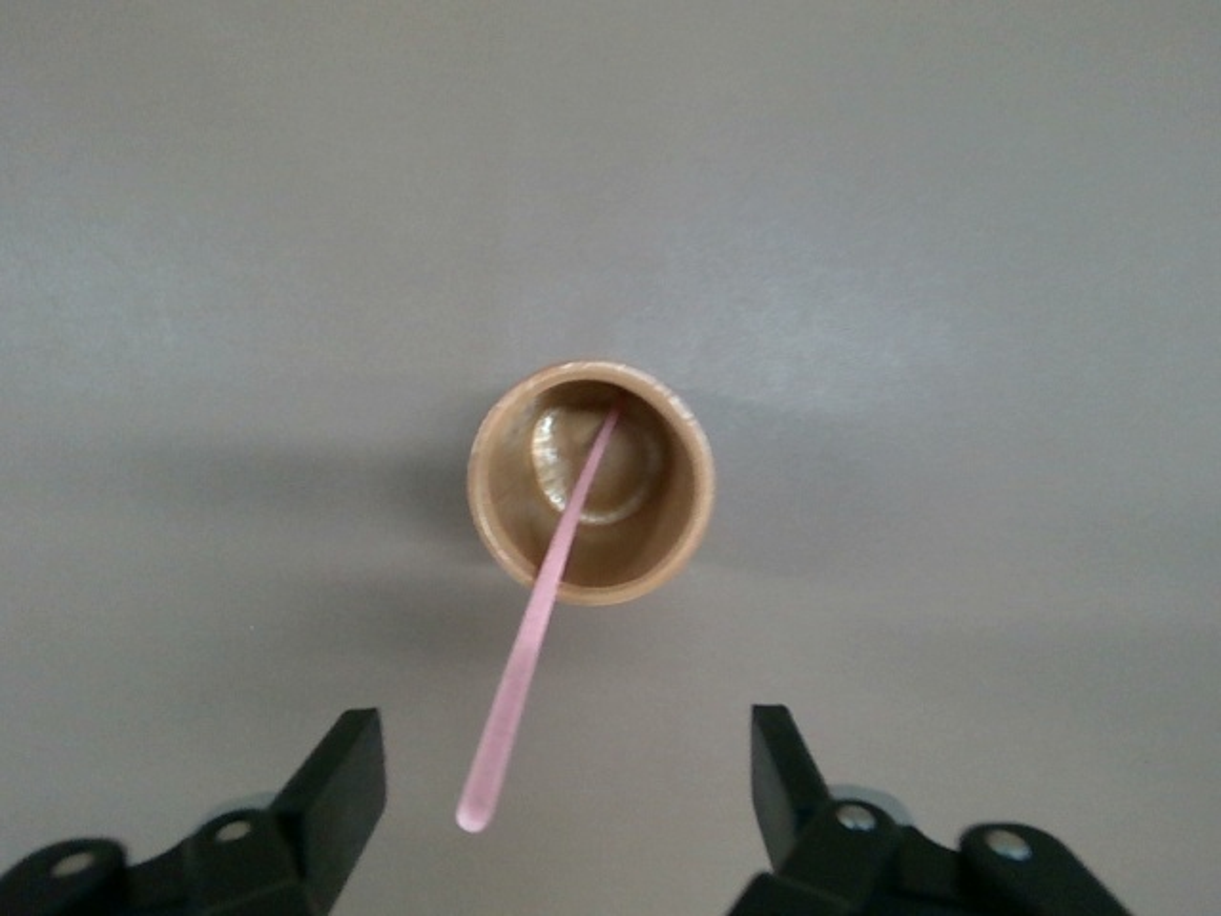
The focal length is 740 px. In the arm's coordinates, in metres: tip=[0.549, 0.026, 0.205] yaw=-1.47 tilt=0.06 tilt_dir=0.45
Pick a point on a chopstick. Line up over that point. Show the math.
Chopstick: at (542, 613)
Spot straight below the gripper: (597, 553)
Gap right in the picture ≈ -0.011 m
Gap up in the picture ≈ 0.012 m (measured parallel to the ground, though from here the point appears below the landing spot)
Picture right, in the arm's axes = (cos(yaw), sin(yaw)) = (cos(-1.47), sin(-1.47)) = (0.101, -0.995)
Picture up, in the arm's axes = (-sin(yaw), cos(yaw)) = (0.995, 0.101)
Move = gap right × picture right + gap up × picture up = -0.011 × (0.101, -0.995) + 0.012 × (0.995, 0.101) = (0.011, 0.012) m
New position = tip + move = (0.549, 0.026) + (0.011, 0.012) = (0.560, 0.038) m
Length of the move = √(0.011² + 0.012²) = 0.016 m
Lined up before the move (within 0.02 m)? 0.016 < 0.02, so yes
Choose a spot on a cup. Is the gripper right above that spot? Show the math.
Cup: at (689, 512)
Spot straight below the gripper: (597, 553)
Gap right in the picture ≈ 0.036 m
Gap up in the picture ≈ 0.036 m
Picture right, in the arm's axes = (cos(yaw), sin(yaw)) = (cos(-1.47), sin(-1.47)) = (0.101, -0.995)
Picture up, in the arm's axes = (-sin(yaw), cos(yaw)) = (0.995, 0.101)
Move = gap right × picture right + gap up × picture up = 0.036 × (0.101, -0.995) + 0.036 × (0.995, 0.101) = (0.039, -0.032) m
New position = tip + move = (0.549, 0.026) + (0.039, -0.032) = (0.588, -0.006) m
Length of the move = √(0.039² + (-0.032)²) = 0.050 m
Lined up (within 0.02 m)? 0.050 ≥ 0.02, so no
